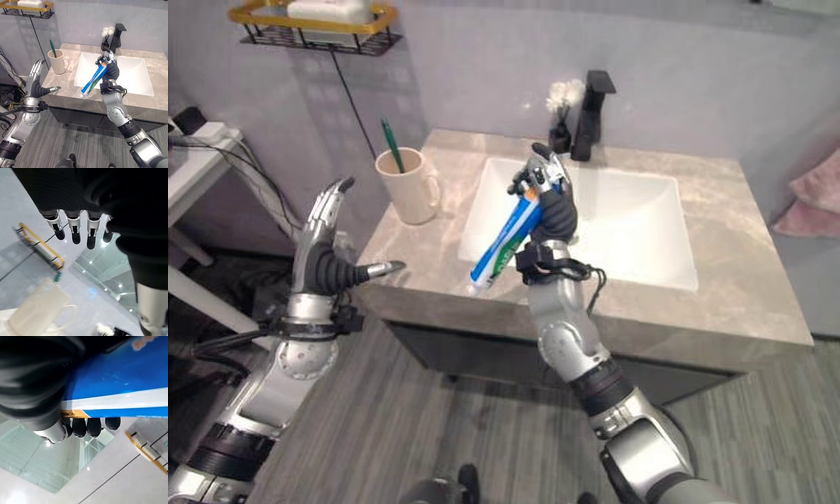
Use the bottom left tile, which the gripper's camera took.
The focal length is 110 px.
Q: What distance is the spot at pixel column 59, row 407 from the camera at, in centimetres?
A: about 9.0 centimetres
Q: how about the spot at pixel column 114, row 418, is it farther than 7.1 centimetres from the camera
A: yep
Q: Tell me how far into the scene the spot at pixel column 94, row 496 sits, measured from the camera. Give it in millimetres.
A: about 860 millimetres
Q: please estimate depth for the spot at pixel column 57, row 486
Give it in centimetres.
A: about 82.0 centimetres
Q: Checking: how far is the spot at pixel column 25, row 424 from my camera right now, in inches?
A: about 3.3 inches
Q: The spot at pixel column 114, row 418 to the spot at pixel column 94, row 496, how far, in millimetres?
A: about 962 millimetres
